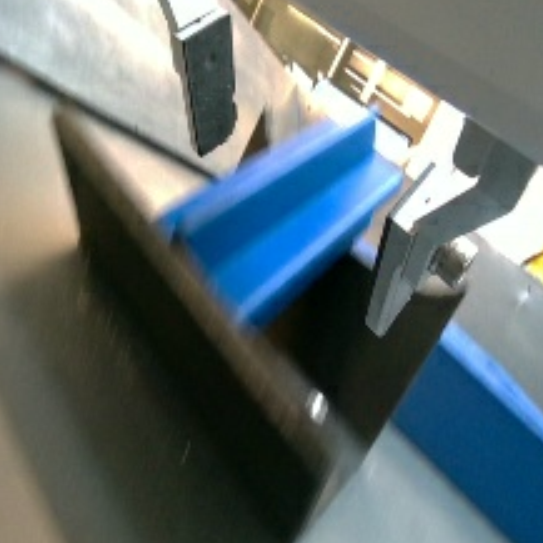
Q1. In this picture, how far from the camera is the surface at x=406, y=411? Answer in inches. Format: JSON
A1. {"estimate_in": 9.2}

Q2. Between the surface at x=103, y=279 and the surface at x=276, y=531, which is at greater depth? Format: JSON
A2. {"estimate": "surface at x=103, y=279"}

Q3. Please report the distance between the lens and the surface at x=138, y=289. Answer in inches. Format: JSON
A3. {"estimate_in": 4.8}

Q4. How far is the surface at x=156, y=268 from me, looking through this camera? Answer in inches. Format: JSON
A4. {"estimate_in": 4.1}

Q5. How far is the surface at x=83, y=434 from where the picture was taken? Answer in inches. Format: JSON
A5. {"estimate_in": 3.7}

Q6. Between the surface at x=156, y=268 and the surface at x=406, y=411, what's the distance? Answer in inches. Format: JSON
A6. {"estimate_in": 7.2}

